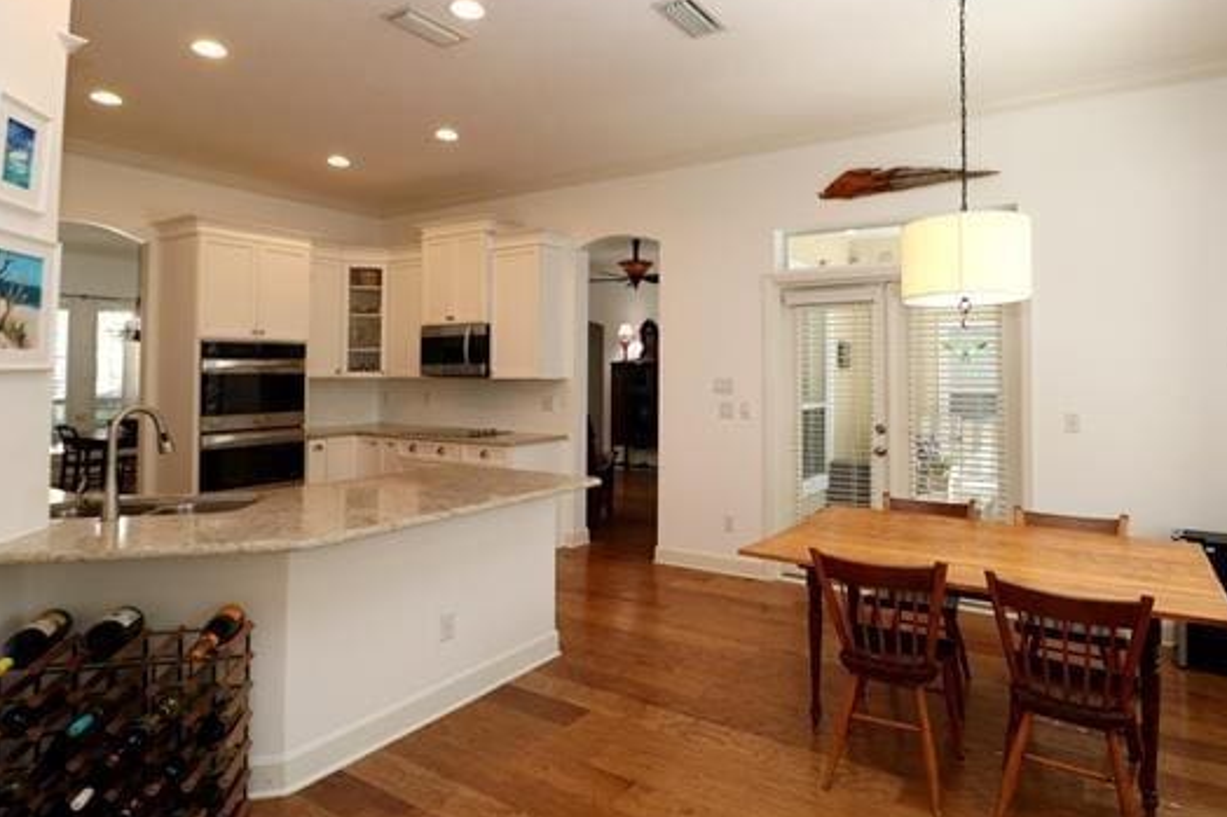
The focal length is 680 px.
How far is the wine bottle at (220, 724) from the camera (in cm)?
200.2
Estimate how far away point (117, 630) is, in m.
1.971
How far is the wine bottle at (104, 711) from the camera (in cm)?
194.7
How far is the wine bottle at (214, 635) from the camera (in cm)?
204.1
